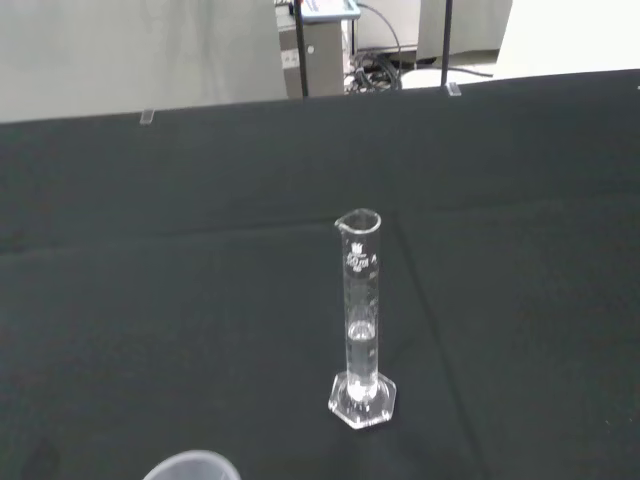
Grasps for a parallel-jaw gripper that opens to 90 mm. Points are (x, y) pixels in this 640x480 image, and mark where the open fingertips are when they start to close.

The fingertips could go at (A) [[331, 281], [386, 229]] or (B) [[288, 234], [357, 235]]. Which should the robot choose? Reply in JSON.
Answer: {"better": "A", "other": "finger_hits_object"}

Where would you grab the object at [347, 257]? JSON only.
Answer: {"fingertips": [[322, 255], [395, 255]]}

